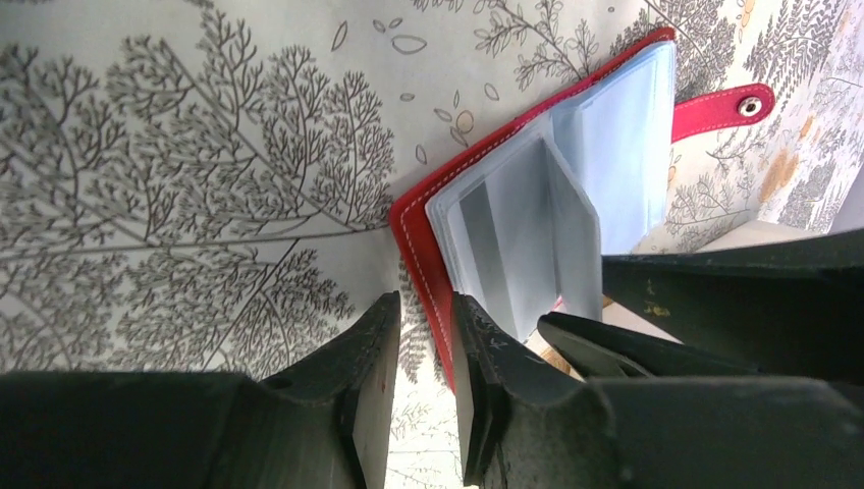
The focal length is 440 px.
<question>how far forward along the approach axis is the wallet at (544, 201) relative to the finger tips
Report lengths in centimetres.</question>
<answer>Still 4.0 cm.</answer>
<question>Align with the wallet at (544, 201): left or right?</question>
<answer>Should be right.</answer>
